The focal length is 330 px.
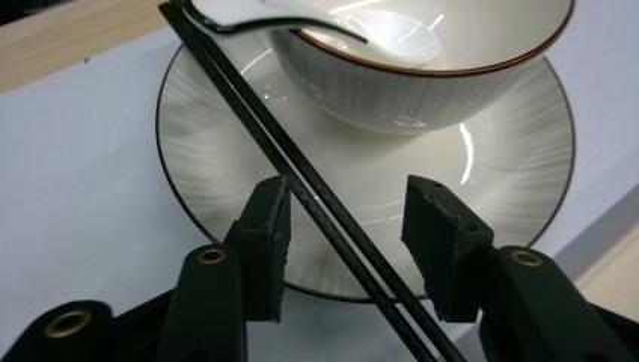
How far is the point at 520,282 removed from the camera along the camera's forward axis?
6.0 cm

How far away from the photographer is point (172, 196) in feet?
0.52

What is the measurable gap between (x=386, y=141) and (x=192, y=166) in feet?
0.30

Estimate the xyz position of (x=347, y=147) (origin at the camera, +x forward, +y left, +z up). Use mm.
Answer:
(162, -14, 17)

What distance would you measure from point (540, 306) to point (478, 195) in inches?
3.89

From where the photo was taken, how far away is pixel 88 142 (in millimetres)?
172

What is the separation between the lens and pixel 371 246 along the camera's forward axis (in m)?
0.11

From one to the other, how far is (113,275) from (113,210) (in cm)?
3.1

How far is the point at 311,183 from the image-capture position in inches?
4.05

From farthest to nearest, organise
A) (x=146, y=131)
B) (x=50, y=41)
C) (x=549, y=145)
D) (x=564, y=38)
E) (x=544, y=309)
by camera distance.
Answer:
1. (x=50, y=41)
2. (x=564, y=38)
3. (x=146, y=131)
4. (x=549, y=145)
5. (x=544, y=309)

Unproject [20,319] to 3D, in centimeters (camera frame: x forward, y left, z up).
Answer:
(13.6, 12.5, -5.7)

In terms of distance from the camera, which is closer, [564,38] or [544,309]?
[544,309]

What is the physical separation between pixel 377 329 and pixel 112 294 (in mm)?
113

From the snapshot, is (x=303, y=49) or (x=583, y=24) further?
(x=583, y=24)

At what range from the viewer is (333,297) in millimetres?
107

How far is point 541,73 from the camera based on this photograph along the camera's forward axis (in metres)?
0.15

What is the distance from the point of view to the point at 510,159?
151mm

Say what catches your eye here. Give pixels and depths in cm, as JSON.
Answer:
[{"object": "white spoon", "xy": [392, 35], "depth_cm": 15.7}, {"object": "bowl", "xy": [421, 83], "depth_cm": 9.6}, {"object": "plate", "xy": [210, 151], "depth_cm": 15.3}]
